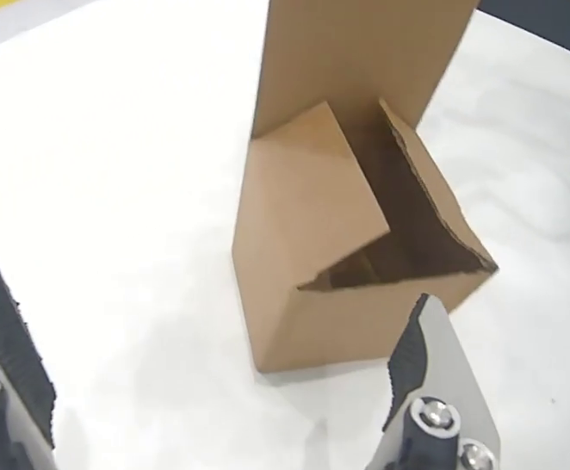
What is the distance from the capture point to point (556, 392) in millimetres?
236

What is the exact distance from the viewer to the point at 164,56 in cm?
37.0

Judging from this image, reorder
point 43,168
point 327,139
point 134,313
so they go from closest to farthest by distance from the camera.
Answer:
point 327,139
point 134,313
point 43,168

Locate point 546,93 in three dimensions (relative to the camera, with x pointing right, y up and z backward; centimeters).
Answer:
(23.9, 13.0, -42.9)

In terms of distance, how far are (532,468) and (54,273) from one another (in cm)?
27.4

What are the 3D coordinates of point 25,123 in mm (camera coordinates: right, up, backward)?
(-197, 88, -292)

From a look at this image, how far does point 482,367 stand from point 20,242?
28.0 centimetres

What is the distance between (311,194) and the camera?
16.4 centimetres

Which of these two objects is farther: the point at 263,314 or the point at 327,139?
the point at 263,314

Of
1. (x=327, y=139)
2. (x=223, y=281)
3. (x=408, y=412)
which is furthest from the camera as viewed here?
(x=223, y=281)

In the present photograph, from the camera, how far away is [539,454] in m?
0.213

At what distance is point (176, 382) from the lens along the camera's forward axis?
0.199m

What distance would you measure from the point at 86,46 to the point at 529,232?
38.9cm

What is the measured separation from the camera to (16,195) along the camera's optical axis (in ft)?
0.825

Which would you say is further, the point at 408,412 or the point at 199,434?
the point at 199,434

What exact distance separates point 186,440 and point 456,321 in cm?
16.8

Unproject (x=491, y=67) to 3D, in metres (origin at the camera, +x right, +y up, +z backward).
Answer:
(0.194, 0.159, -0.441)

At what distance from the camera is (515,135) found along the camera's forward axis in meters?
0.379

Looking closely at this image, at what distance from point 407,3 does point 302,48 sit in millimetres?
40

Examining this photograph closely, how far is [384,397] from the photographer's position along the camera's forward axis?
21.7 cm

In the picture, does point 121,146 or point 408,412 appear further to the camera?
point 121,146

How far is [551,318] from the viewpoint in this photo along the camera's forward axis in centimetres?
26.8

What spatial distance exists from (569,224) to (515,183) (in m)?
0.046
